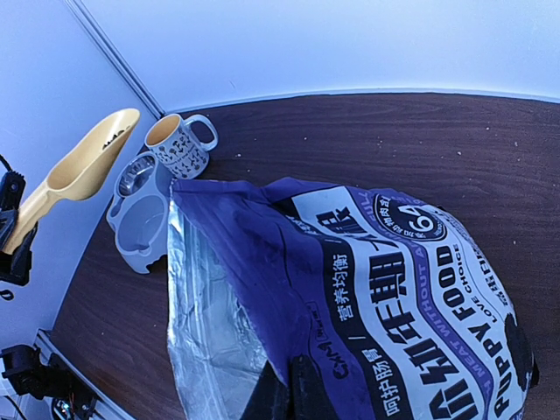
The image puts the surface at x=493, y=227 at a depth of 337 mm.
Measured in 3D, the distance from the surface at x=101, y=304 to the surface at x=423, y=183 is 632 mm.
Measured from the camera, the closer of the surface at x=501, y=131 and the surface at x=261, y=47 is the surface at x=501, y=131.
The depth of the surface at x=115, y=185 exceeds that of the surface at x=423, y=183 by 197 mm.
